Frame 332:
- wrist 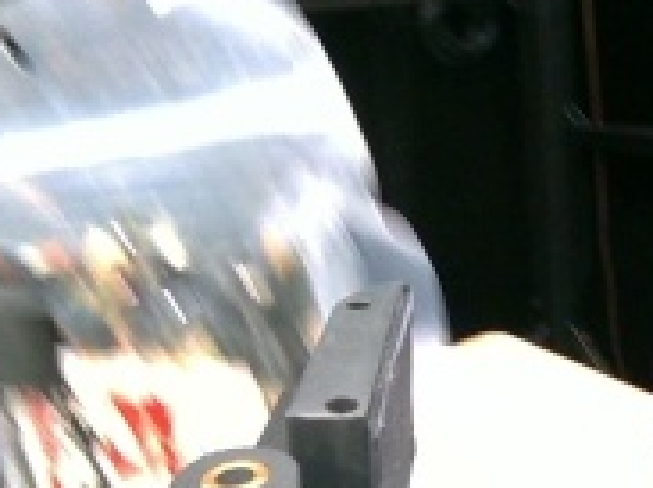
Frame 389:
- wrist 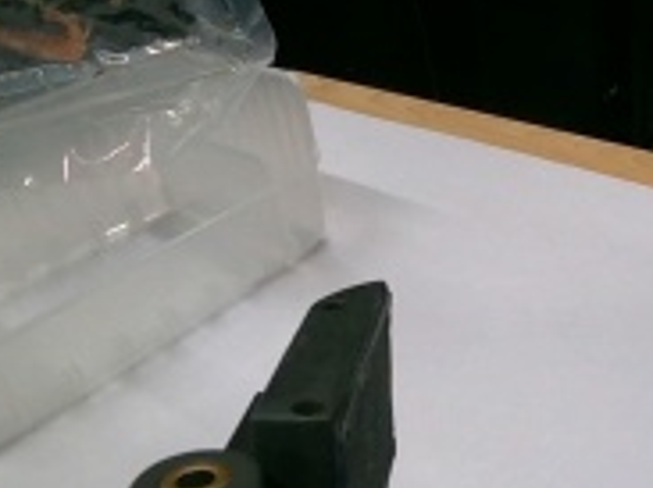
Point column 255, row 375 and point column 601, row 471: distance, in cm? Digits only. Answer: 16.2
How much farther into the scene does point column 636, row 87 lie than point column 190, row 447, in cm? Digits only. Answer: 132.0
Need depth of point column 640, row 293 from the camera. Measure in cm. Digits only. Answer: 34.8
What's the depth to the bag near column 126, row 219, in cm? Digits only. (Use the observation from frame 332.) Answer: 17.3
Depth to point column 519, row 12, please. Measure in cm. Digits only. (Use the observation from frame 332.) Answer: 150.5
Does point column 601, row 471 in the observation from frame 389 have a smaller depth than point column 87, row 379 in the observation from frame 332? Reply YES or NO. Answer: NO
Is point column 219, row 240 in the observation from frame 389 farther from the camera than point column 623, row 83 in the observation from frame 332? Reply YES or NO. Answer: NO
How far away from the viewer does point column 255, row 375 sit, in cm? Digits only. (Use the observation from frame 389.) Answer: 36.0
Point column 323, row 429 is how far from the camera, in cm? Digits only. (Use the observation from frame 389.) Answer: 7.1
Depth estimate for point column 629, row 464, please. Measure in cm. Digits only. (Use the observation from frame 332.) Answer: 51.7
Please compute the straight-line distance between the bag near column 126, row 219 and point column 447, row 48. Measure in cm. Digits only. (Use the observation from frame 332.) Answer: 144.0
